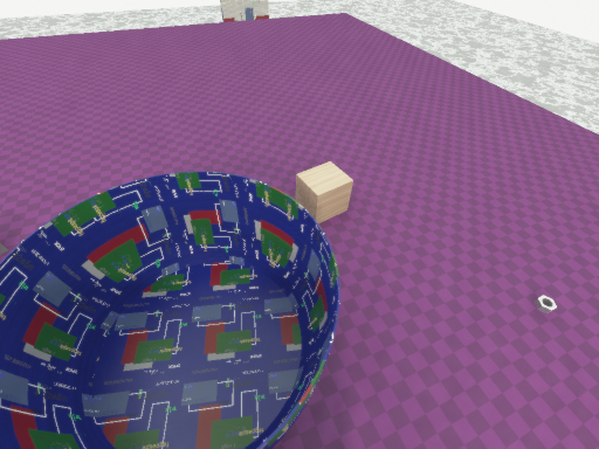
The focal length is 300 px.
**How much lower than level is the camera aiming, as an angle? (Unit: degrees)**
47

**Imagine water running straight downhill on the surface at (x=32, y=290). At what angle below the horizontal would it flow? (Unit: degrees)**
87

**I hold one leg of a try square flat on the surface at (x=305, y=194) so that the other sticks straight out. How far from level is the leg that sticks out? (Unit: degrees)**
1

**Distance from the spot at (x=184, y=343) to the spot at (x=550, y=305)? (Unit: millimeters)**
310

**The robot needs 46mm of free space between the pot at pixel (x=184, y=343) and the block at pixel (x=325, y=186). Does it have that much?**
yes

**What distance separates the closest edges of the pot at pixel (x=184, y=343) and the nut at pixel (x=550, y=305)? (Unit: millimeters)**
198

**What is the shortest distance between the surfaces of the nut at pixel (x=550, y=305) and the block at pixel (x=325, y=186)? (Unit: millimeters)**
192

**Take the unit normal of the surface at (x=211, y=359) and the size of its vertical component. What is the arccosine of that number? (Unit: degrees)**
0

